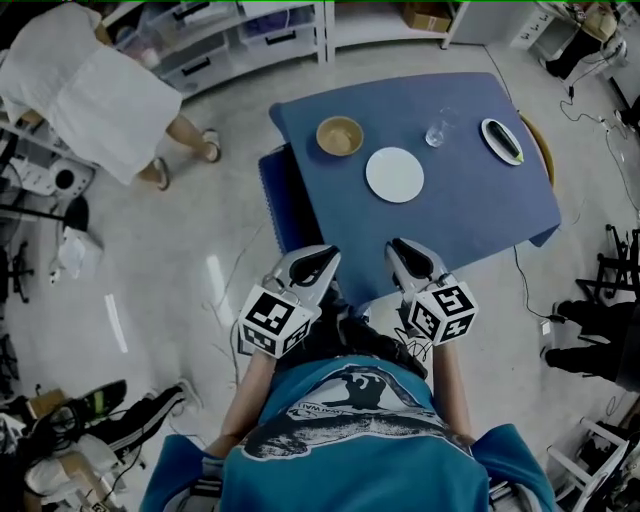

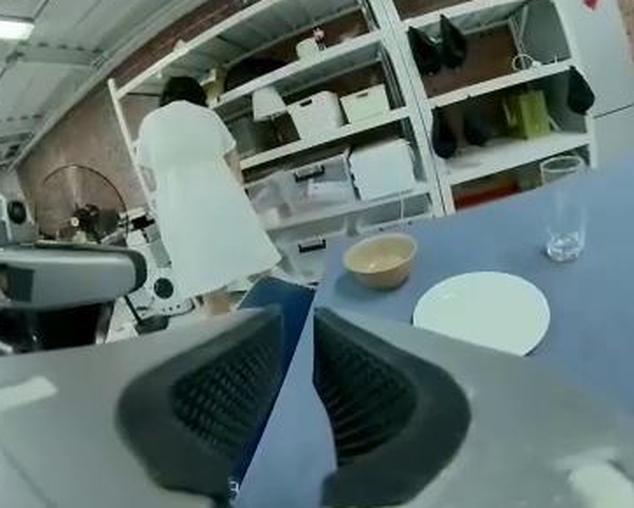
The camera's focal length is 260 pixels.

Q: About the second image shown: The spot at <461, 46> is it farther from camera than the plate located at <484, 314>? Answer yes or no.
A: yes
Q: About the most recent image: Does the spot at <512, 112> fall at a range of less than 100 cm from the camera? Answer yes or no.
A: no
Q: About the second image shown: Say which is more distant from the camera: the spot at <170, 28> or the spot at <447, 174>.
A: the spot at <170, 28>
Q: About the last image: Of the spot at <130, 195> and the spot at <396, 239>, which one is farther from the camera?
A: the spot at <130, 195>
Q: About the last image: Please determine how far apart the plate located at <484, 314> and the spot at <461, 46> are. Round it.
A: 130 cm
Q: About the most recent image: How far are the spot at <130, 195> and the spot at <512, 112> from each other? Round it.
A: 366 cm
